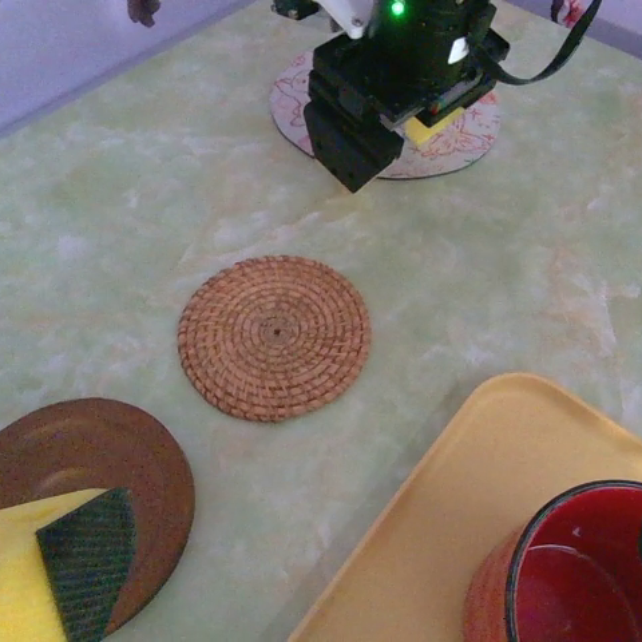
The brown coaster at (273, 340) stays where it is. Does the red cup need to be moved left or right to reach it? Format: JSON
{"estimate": "left"}
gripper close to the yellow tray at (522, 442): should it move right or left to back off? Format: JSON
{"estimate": "left"}
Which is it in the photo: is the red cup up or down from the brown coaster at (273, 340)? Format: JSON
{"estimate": "down"}
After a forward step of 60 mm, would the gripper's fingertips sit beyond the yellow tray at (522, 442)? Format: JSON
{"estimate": false}
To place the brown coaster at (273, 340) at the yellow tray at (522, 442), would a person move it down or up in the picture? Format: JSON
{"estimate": "down"}
